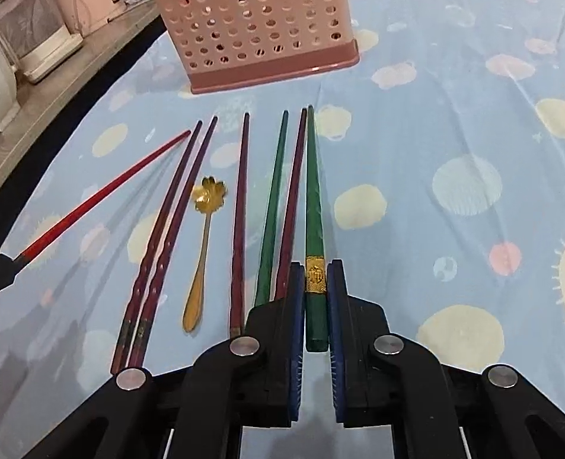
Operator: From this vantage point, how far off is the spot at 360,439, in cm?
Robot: Roughly 15.3 cm from the viewpoint.
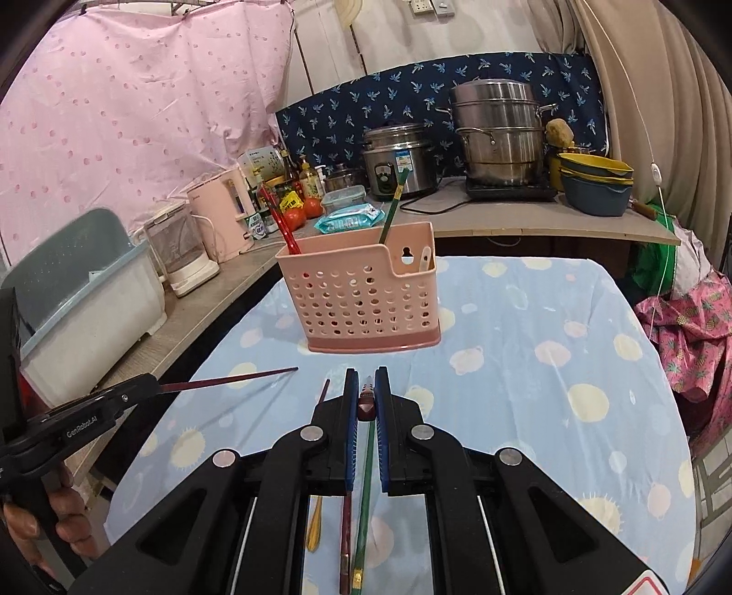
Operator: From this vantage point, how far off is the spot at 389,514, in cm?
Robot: Roughly 19.7 cm from the viewpoint.
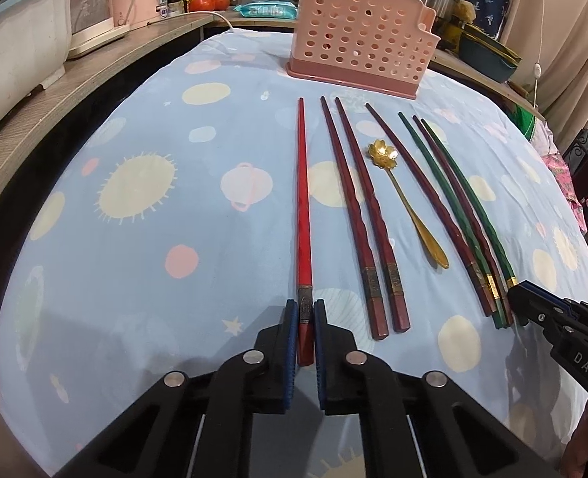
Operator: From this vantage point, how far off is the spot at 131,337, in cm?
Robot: Roughly 10.7 cm from the viewpoint.
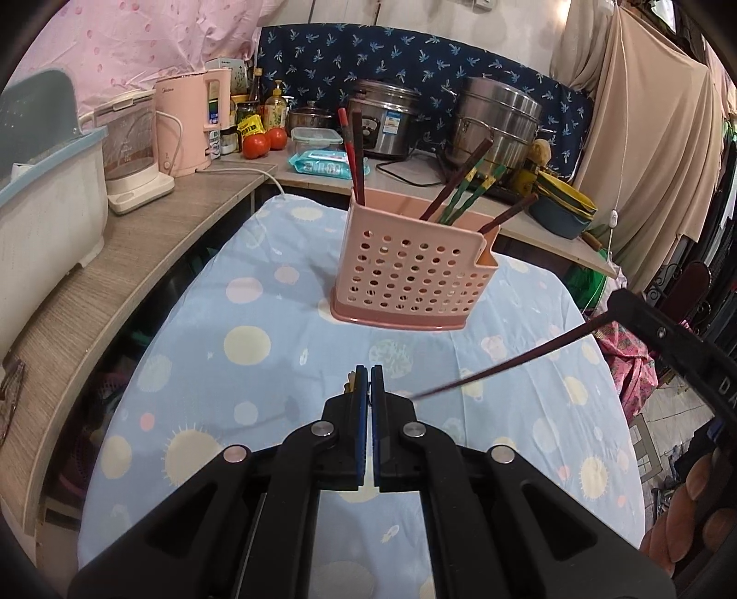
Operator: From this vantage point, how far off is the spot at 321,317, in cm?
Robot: Roughly 33.8 cm from the viewpoint.
